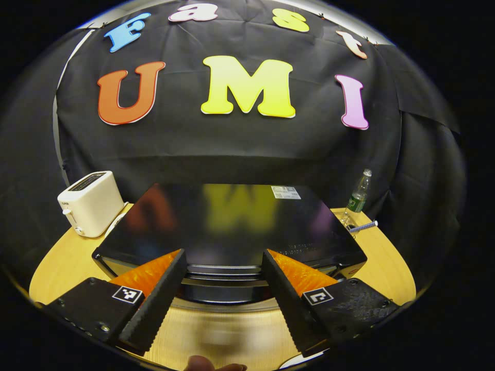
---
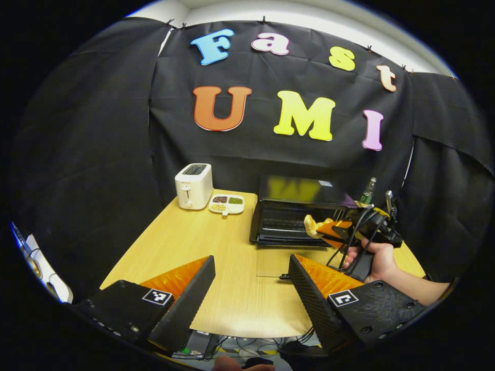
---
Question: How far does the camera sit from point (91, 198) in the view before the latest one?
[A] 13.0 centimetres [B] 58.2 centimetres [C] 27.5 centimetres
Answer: [C] 27.5 centimetres

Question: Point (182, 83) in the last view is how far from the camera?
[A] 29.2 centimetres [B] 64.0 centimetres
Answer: [B] 64.0 centimetres

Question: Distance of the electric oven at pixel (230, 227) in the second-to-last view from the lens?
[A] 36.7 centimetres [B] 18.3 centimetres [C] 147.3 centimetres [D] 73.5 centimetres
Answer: [B] 18.3 centimetres

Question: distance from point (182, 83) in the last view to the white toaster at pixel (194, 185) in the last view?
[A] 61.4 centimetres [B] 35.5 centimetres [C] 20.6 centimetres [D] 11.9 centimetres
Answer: [A] 61.4 centimetres

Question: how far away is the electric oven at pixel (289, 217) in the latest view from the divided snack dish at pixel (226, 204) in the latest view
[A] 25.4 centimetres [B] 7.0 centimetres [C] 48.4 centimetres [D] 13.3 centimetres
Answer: [A] 25.4 centimetres

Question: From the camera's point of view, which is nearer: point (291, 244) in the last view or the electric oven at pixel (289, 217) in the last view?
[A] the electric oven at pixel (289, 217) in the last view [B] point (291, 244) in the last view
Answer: [B] point (291, 244) in the last view

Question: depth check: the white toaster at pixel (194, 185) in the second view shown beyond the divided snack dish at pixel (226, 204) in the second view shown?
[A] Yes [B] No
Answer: [B] No

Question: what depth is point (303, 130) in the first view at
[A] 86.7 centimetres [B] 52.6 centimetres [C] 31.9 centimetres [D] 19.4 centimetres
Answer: [B] 52.6 centimetres

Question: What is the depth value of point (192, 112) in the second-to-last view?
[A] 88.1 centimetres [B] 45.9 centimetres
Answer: [B] 45.9 centimetres

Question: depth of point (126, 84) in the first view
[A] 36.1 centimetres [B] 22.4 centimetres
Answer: [A] 36.1 centimetres

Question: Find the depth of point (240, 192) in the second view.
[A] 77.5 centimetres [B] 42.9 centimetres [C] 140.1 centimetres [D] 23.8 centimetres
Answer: [A] 77.5 centimetres

